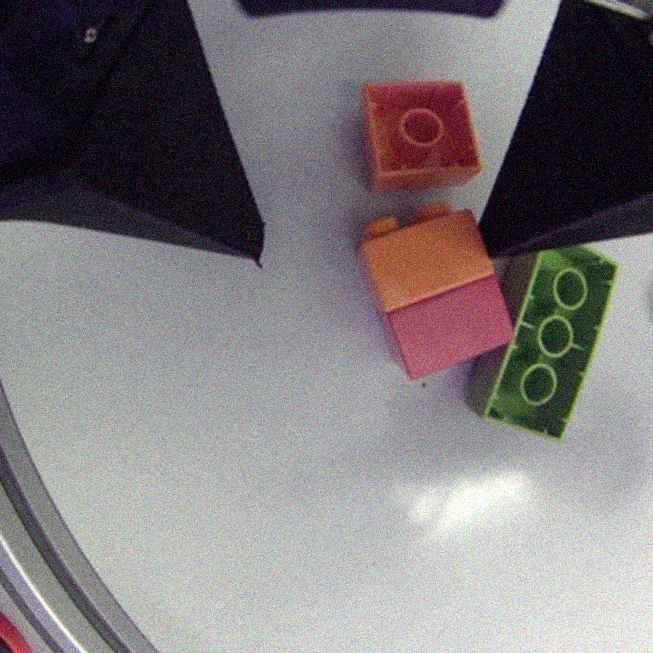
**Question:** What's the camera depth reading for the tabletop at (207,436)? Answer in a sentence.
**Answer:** The distance between the lens and the tabletop at (207,436) is 5.3 inches.

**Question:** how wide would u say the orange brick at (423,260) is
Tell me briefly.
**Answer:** Edge to edge, the orange brick at (423,260) spans 0.8 inches.

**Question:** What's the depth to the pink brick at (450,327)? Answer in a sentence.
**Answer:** The pink brick at (450,327) lies at roughly 4.2 inches from the camera.

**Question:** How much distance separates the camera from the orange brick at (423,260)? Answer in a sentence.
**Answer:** The distance from the camera to the orange brick at (423,260) comes out to 4.1 inches.

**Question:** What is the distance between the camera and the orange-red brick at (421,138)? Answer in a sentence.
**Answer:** Along the camera's viewing axis, the orange-red brick at (421,138) is 4.4 inches out.

